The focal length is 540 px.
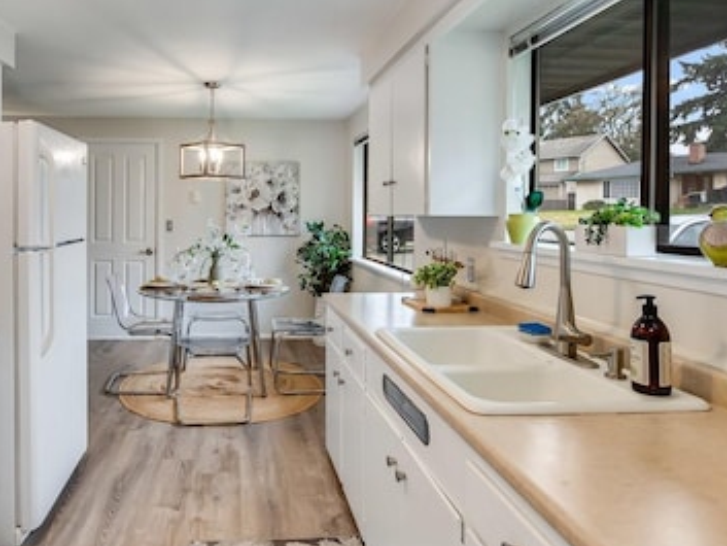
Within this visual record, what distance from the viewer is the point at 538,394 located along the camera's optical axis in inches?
69.7

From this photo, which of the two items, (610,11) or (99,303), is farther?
(99,303)

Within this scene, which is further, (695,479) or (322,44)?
(322,44)

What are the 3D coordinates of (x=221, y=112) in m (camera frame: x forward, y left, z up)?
(5.02, 1.40, 1.58)

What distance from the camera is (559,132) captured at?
7.89 ft

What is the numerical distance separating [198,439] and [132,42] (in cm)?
239

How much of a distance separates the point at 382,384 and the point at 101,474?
1.70m

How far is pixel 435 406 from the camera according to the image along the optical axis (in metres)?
1.34

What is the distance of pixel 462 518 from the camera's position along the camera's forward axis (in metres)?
1.25

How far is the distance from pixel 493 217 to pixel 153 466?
83.0 inches

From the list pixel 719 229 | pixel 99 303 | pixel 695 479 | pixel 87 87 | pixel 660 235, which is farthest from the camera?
pixel 99 303

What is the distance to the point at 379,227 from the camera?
5152mm

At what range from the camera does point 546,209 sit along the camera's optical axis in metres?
2.45

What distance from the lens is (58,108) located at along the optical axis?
14.6ft

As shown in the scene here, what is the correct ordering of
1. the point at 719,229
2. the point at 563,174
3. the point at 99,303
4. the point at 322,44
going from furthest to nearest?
1. the point at 99,303
2. the point at 322,44
3. the point at 563,174
4. the point at 719,229

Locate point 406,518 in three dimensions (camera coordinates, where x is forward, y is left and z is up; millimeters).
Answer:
(1617, -96, -668)

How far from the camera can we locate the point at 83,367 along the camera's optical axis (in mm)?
2573

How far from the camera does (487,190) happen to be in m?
2.54

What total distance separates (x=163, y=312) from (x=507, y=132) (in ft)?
13.0

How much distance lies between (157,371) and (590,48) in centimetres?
373

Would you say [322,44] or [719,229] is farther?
[322,44]

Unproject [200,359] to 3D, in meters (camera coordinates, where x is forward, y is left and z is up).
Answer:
(4.73, 1.48, -0.77)

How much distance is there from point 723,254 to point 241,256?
3115 mm
